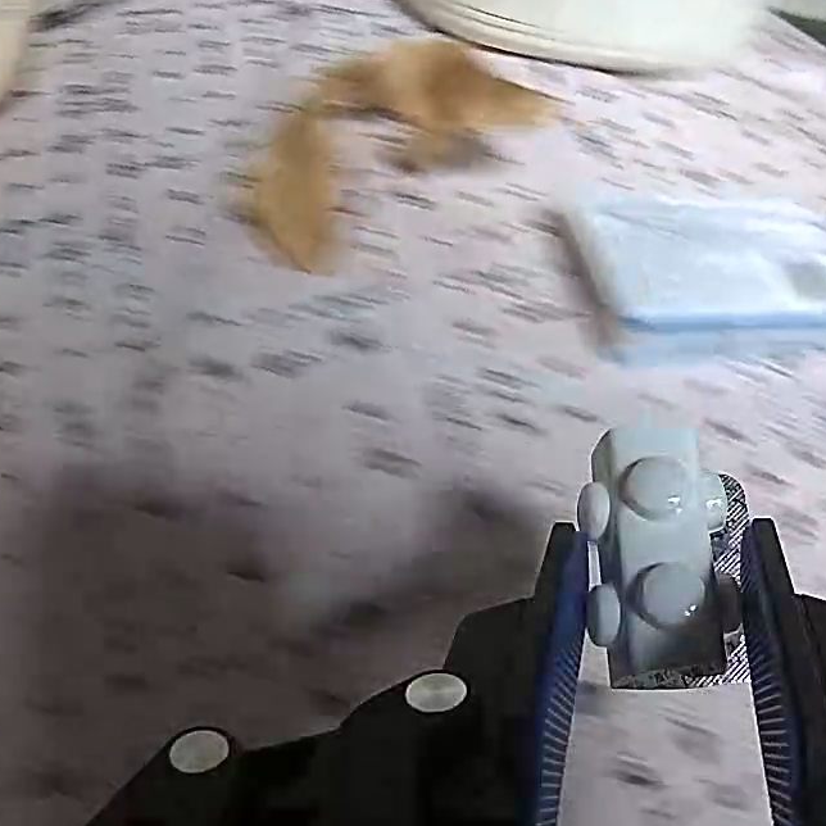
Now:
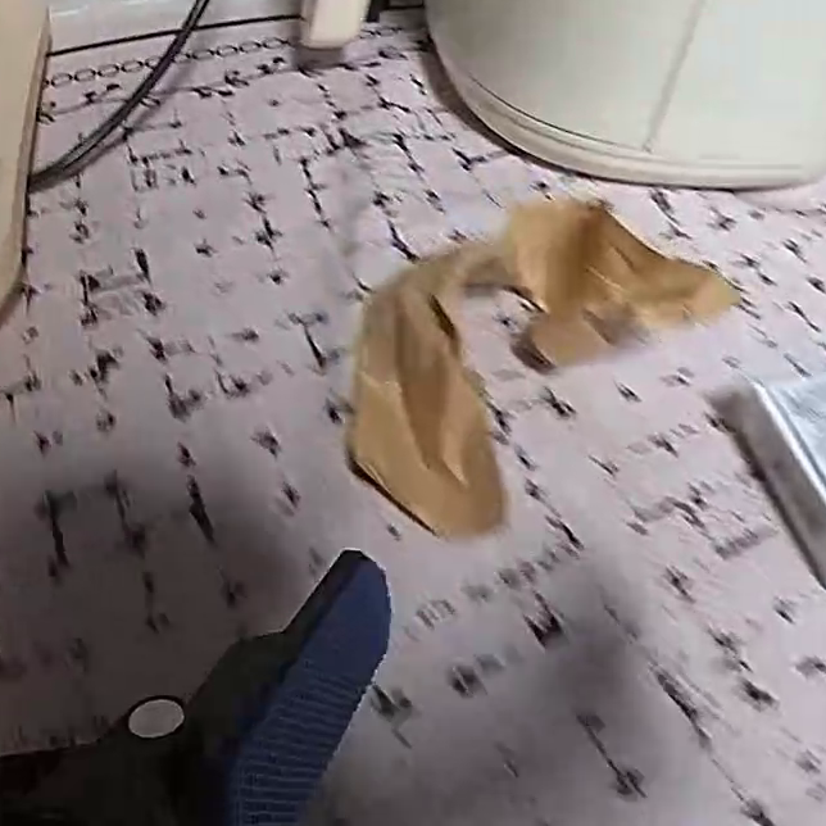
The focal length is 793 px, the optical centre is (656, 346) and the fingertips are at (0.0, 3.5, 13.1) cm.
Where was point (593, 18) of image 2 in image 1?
out of view
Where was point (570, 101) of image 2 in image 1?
out of view
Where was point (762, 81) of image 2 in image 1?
out of view
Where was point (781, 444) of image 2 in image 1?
[586, 235]
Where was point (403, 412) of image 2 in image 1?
[291, 182]
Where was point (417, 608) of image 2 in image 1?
[264, 314]
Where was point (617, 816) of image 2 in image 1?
[367, 486]
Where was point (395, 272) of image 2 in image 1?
[309, 96]
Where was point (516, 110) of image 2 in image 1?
out of view
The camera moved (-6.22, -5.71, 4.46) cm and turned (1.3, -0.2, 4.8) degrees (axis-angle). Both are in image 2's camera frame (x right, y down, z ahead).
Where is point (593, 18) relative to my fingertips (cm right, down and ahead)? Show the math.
In image 1: out of view, so can't triangulate
Depth by eye ≈ 25.5 cm
Right of the camera ≈ -2.2 cm
Down from the camera ≈ -11.3 cm
From the fingertips = (right, down, depth) − fingertips = (-2.2, -11.3, 25.5) − (0.0, 3.5, 13.1) = (-2.2, -14.8, 12.4) cm
Is that point where the fingertips would close? no
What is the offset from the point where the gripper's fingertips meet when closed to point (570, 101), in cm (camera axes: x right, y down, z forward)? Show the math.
In image 1: out of view, so can't triangulate
Depth by eye ≈ 27.6 cm
Right of the camera ≈ -3.1 cm
Down from the camera ≈ -8.8 cm
From the fingertips = (right, down, depth) − fingertips = (-3.1, -8.8, 27.6) − (0.0, 3.5, 13.1) = (-3.1, -12.3, 14.5) cm
Is that point where the fingertips would close? no
